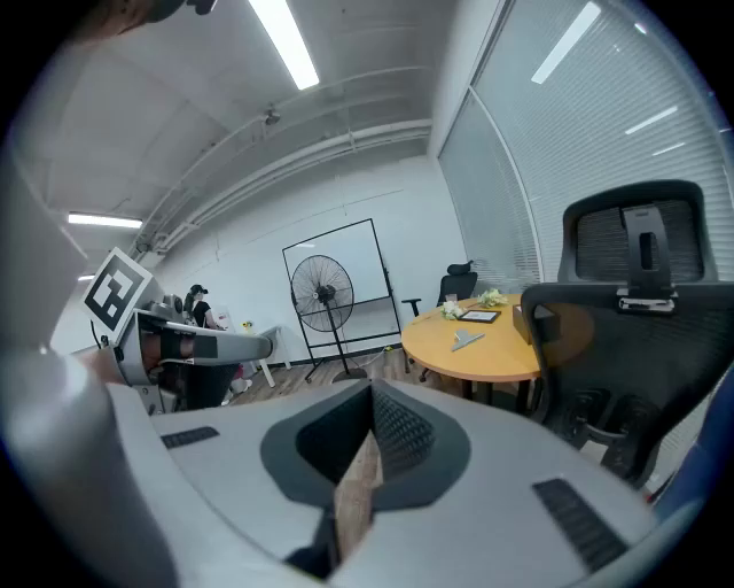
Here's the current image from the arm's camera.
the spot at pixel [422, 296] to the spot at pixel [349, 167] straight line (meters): 2.08
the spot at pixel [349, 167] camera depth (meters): 2.13
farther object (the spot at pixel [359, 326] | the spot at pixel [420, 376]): spot at pixel [359, 326]
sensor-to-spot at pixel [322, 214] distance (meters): 2.25
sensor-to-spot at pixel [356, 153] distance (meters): 2.10
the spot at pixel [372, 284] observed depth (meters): 1.92
